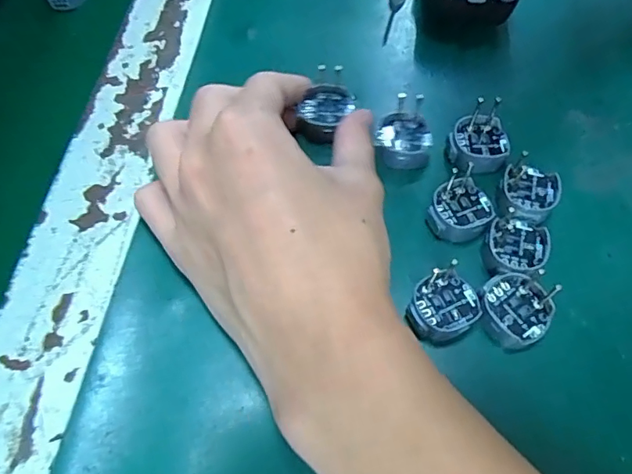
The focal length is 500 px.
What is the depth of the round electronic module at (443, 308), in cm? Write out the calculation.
Edge pixels: (409, 326), (473, 288)
True size ≈ 3.1 cm
Apparent size = √((473 - 409)² + (326 - 288)²) = 74 px
Distance = focal length × true size / apparent size = 500 × 3.1 / 74 = 20.9 cm
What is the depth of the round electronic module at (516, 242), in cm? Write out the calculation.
Edge pixels: (482, 245), (551, 245)
True size ≈ 3.0 cm
Apparent size = 551 - 482 = 69 px
Distance = focal length × true size / apparent size = 500 × 3.0 / 69 = 21.7 cm
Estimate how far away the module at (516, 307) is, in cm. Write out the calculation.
Edge pixels: (480, 289), (561, 289)
True size ≈ 3.3 cm
Apparent size = 561 - 480 = 81 px
Distance = focal length × true size / apparent size = 500 × 3.3 / 81 = 20.4 cm
